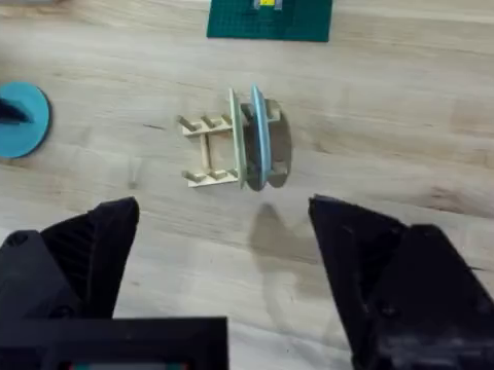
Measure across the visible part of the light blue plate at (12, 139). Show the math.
Actual size ≈ 11.4 cm
Opposite edges: (4, 156), (32, 84)
Size in pixels = √((32 - 4)² + (156 - 84)²) = 77 px
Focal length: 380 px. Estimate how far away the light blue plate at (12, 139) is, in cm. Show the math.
Depth = focal length × actual size / size in pixels = 380 × 11.4 / 77 = 56.3 cm
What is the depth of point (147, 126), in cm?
51.6
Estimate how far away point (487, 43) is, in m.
0.437
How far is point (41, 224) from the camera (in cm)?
53.7
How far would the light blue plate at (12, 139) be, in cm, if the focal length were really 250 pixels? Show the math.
Depth = focal length × actual size / size in pixels = 250 × 11.4 / 77 = 37.0 cm
